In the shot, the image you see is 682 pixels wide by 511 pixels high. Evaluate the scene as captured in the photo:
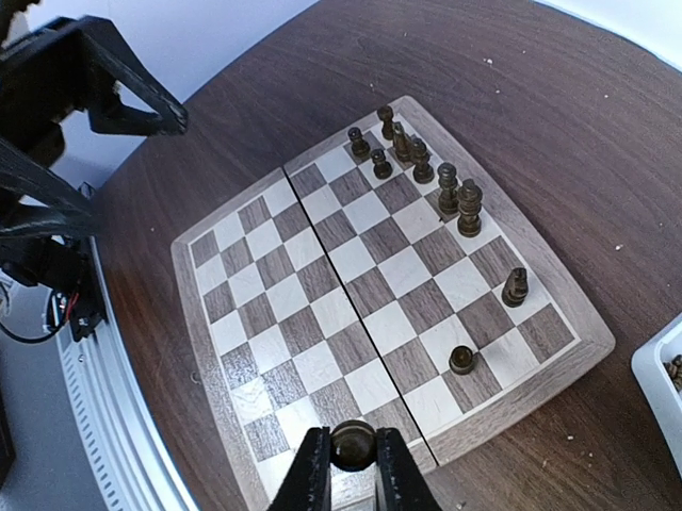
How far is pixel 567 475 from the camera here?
0.183 meters

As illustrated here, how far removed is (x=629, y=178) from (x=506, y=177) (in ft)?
0.395

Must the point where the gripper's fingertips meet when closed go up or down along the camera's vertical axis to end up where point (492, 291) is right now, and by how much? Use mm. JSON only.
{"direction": "up", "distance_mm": 28}

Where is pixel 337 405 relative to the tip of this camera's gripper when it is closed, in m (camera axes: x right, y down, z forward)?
(-0.008, 0.050, 0.140)

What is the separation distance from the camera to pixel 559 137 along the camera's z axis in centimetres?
28.7

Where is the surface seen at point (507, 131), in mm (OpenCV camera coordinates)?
(154, -115, 308)

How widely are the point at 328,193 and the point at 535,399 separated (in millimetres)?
227

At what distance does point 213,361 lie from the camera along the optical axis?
27.7cm

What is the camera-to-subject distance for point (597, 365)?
207 millimetres

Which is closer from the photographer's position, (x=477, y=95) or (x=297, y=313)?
(x=297, y=313)

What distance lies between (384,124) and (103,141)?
50.6cm

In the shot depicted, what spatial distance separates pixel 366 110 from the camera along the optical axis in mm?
373

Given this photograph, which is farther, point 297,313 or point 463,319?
point 297,313

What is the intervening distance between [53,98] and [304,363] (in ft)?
0.767

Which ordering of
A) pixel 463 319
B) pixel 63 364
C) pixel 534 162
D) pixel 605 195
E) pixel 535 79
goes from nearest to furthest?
pixel 463 319 → pixel 605 195 → pixel 534 162 → pixel 535 79 → pixel 63 364

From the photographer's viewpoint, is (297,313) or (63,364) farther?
(63,364)

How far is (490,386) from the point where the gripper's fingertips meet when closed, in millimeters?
149

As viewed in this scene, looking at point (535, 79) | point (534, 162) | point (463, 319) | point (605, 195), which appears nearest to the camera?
point (463, 319)

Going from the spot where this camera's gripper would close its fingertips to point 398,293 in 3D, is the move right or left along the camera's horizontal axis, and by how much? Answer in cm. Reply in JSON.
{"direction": "right", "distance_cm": 3.5}

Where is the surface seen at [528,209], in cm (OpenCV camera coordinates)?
(15.0, -3.6, 27.2)

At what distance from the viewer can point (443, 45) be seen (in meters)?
0.385

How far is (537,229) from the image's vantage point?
26.3 centimetres

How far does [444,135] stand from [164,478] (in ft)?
1.344

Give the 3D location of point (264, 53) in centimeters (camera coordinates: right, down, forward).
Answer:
(-12.8, -31.1, 49.9)

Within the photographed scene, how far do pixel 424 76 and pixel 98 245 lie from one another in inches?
19.33

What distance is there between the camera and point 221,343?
0.922 feet

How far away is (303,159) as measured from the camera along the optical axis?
0.335 m
